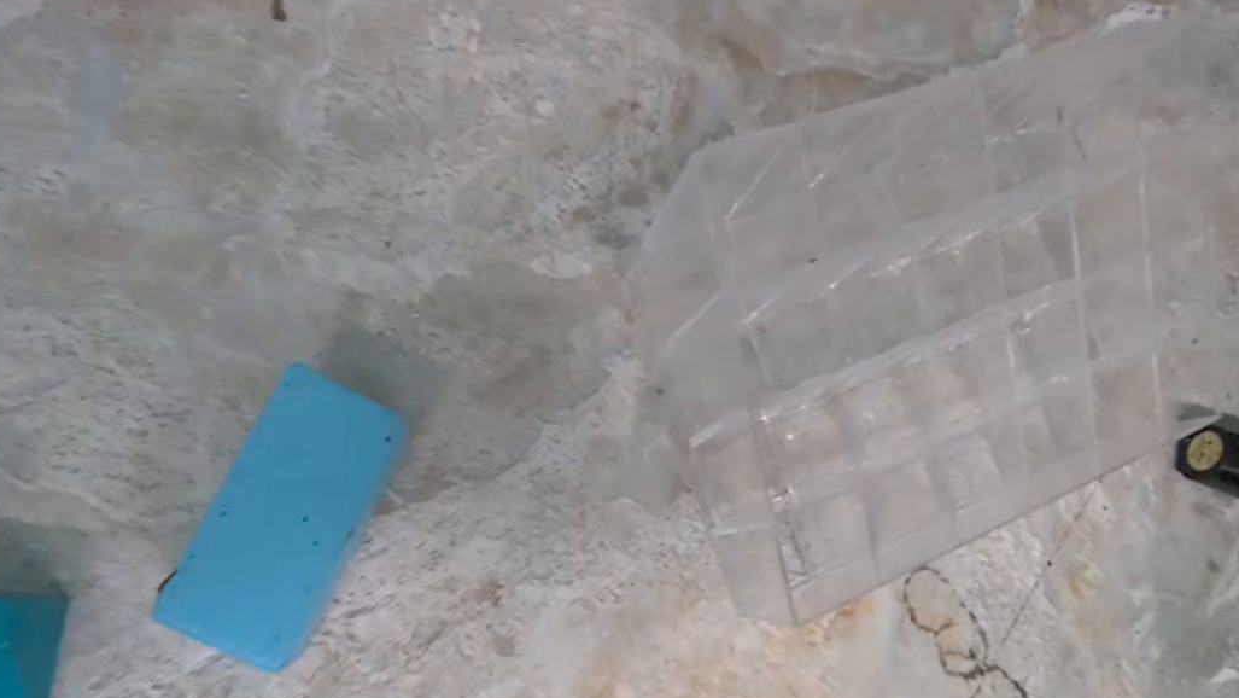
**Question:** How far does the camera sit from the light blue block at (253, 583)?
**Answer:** 168 mm

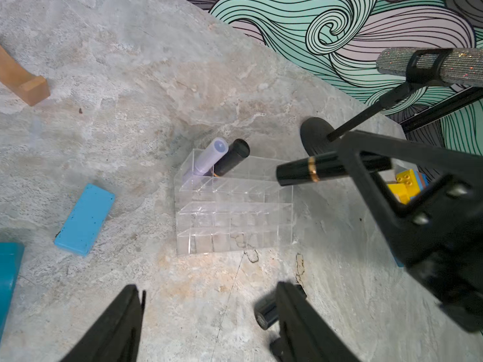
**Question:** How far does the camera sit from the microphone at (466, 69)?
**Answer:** 265 mm

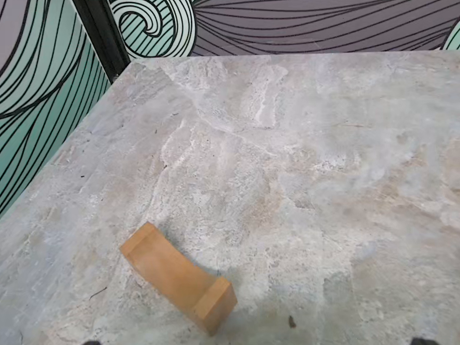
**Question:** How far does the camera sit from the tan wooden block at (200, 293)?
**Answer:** 183 mm

